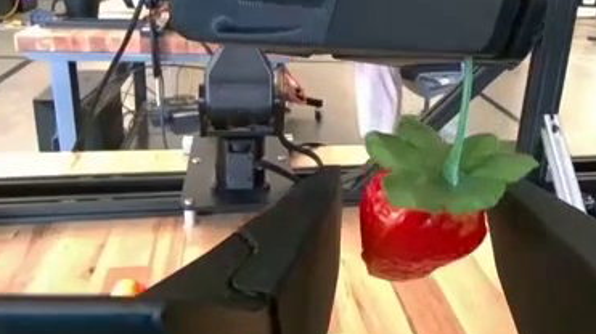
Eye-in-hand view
**Could you estimate how far the strawberry near 439,183 is from the camera?**
Roughly 0.099 m.

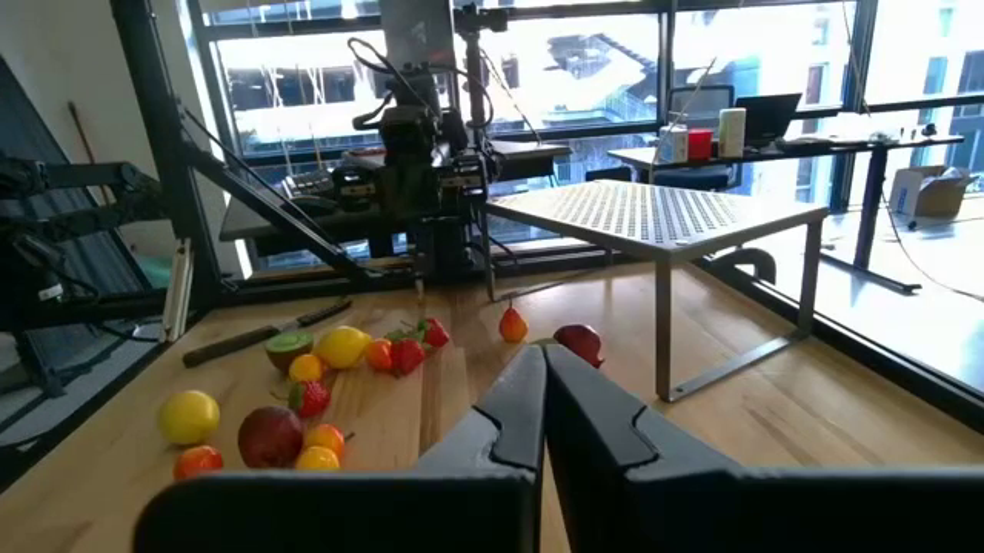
**Could you estimate how far the red strawberry near 309,400 is from the camera?**
Roughly 0.434 m.

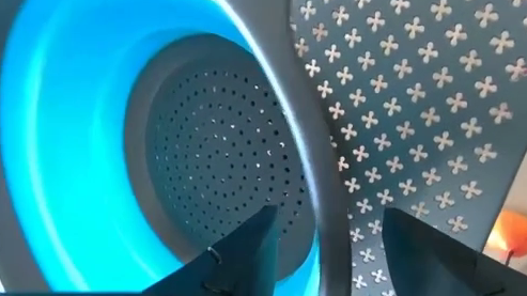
**Could you estimate how far the perforated grey metal stand near 432,51 is from the camera?**
Roughly 0.136 m.

